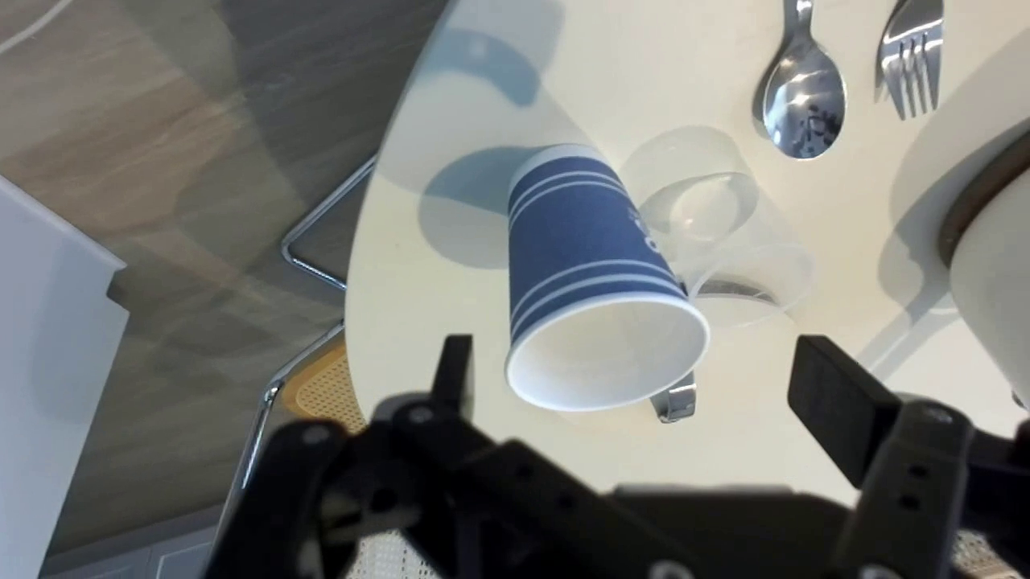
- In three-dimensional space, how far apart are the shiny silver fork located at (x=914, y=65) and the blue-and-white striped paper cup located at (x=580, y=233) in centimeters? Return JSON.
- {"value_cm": 18.7}
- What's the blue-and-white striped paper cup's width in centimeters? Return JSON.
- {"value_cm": 7.4}
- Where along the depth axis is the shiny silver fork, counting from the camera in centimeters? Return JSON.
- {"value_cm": 28.8}
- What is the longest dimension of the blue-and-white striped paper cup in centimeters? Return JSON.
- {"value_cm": 12.5}
